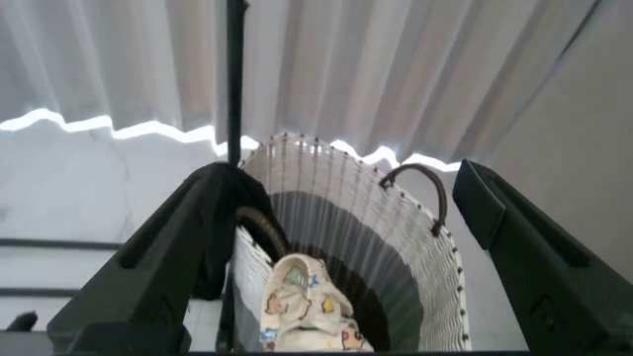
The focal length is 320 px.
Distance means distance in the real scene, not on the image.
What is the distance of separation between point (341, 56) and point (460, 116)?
48.7 centimetres

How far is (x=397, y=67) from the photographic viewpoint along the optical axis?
97.5 centimetres

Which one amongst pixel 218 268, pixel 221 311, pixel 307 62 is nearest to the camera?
pixel 218 268

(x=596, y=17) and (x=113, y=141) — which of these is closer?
(x=596, y=17)

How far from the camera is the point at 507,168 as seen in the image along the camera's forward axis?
3.715 ft

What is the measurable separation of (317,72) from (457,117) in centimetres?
52.5

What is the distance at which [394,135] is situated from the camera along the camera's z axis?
114.2cm

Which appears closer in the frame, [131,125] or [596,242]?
[596,242]

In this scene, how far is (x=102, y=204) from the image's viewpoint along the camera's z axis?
0.972 metres

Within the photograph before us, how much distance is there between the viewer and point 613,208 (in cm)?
81.0

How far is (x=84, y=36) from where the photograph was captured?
878mm

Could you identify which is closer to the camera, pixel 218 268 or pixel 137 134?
pixel 218 268

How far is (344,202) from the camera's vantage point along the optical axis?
28.19 inches

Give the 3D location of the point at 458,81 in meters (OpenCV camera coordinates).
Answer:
(0.467, -0.305, 1.030)

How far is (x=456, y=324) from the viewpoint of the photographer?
1.378 feet

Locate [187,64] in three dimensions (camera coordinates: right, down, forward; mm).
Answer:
(-376, -330, 946)

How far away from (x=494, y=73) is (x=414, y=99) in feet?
0.853

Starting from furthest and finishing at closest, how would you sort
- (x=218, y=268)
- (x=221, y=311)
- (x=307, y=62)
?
(x=307, y=62), (x=221, y=311), (x=218, y=268)

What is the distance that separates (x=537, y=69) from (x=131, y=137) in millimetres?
1393

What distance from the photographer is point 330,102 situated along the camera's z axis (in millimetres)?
1039

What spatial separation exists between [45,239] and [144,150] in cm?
40.4

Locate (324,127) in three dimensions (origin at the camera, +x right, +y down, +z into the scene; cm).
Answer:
(3.7, -16.7, 109.7)

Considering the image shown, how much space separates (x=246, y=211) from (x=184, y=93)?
29.68 inches
